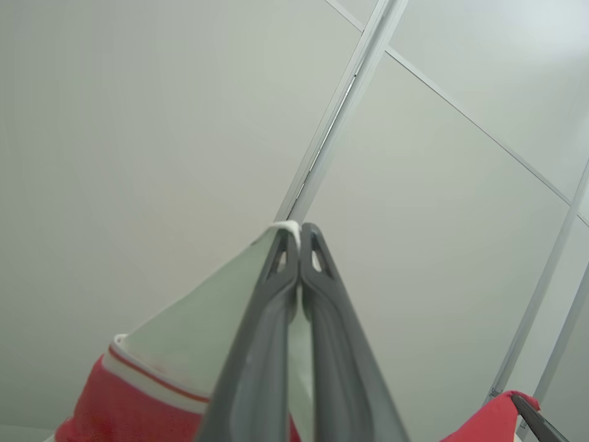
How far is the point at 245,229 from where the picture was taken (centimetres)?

Approx. 72.4 cm

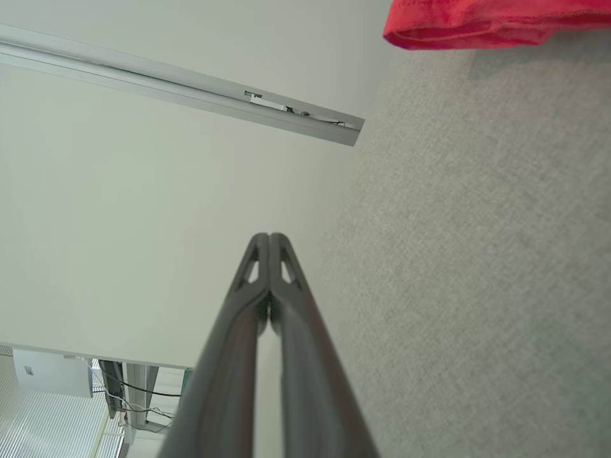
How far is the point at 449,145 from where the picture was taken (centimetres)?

Approx. 21.1 cm

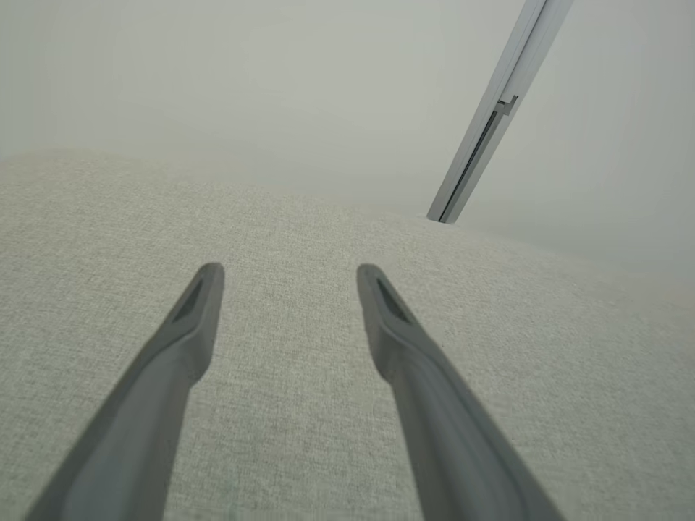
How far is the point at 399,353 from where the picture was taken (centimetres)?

Approx. 7.7 cm

